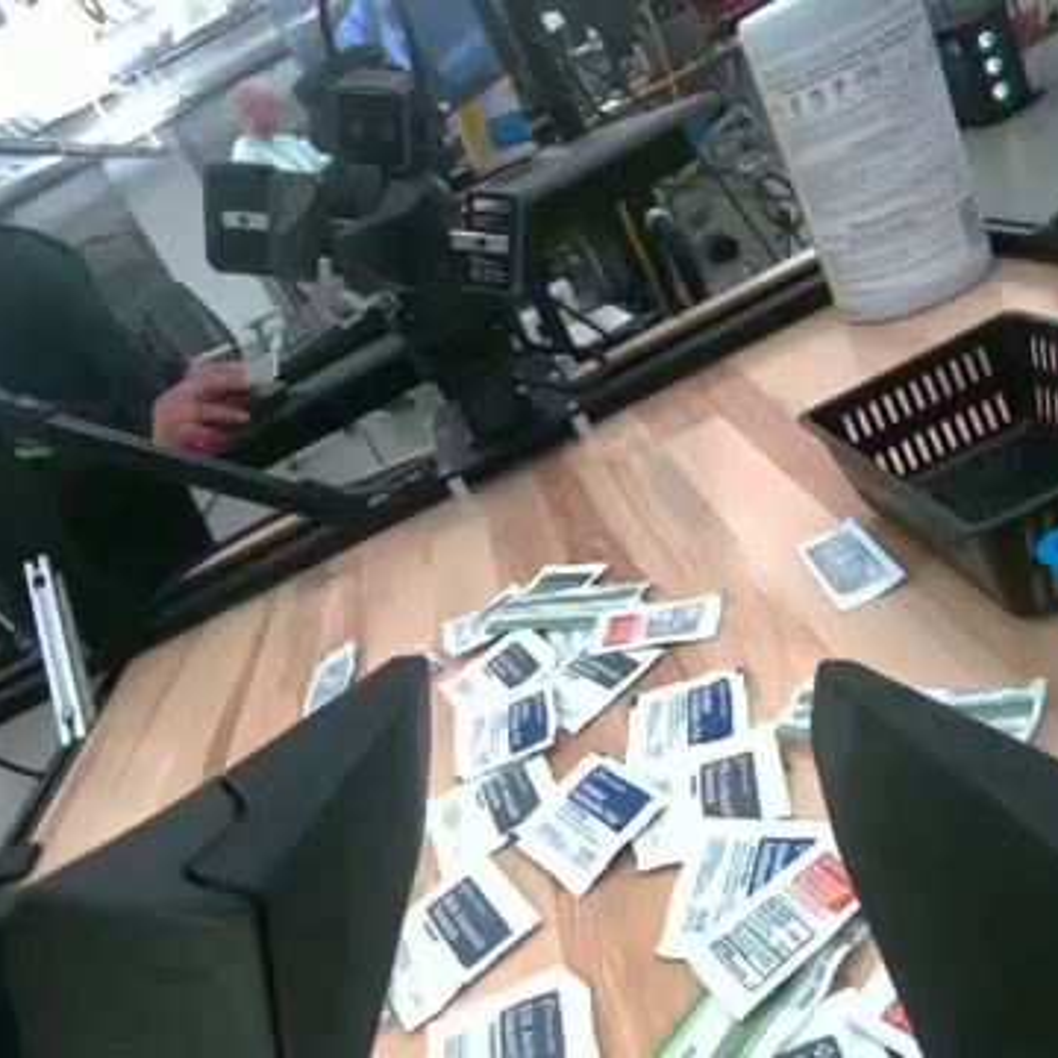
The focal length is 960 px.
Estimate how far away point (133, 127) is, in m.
3.466
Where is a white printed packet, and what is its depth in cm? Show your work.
Pixel: (586, 821)
Edge pixels: (545, 868), (632, 773)
Apparent size = √((632 - 545)² + (868 - 773)²) = 129 px
Physical size ≈ 4.7 cm
Distance = focal length × physical size / apparent size = 960 × 4.7 / 129 = 35.0 cm
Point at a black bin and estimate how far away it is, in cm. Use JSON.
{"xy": [1044, 412], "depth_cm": 42.4}
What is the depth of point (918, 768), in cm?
8.2
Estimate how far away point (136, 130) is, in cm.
346.8
